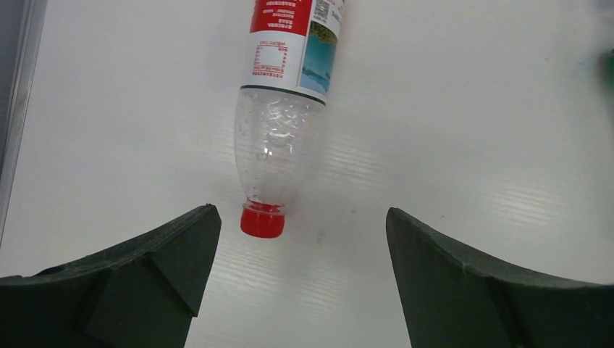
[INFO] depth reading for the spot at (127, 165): 27 cm
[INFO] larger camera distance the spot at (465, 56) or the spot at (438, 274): The spot at (465, 56)
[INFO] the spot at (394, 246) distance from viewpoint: 13 cm
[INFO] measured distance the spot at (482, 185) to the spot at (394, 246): 18 cm
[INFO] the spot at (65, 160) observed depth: 27 cm
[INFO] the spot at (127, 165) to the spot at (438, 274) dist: 27 cm
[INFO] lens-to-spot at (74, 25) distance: 26 cm
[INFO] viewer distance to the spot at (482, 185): 27 cm
